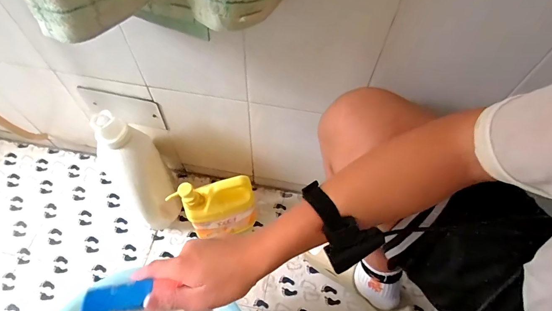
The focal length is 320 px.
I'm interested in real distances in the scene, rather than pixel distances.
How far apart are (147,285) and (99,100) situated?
1.559ft

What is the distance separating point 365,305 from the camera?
0.749 meters

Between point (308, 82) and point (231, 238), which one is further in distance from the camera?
point (308, 82)

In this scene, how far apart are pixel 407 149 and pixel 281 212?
56.9cm

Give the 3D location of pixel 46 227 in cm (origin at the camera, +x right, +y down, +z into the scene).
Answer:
(-59.9, 18.7, 82.4)

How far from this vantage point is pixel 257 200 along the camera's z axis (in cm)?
88.1

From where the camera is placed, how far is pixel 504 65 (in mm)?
453

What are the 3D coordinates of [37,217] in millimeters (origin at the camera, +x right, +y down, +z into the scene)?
(-631, 163, 837)

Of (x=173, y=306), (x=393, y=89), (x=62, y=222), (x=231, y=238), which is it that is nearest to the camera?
(x=173, y=306)

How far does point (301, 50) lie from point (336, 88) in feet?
0.315

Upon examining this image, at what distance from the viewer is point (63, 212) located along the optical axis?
2.778 ft

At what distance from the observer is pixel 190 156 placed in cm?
84.2

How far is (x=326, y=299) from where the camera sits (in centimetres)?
76.0

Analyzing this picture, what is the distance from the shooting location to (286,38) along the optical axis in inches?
20.26

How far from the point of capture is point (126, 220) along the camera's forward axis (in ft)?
2.754

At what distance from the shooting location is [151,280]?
0.378 meters

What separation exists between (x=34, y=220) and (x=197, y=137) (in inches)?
19.85

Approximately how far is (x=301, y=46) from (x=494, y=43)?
270mm

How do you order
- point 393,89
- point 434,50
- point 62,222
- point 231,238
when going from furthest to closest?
point 62,222 > point 393,89 > point 434,50 > point 231,238

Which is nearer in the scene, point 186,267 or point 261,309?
point 186,267

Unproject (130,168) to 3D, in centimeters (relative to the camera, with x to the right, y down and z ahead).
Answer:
(-28.6, 2.5, 62.6)

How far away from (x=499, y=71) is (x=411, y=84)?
4.57 inches

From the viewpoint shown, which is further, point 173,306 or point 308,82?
point 308,82
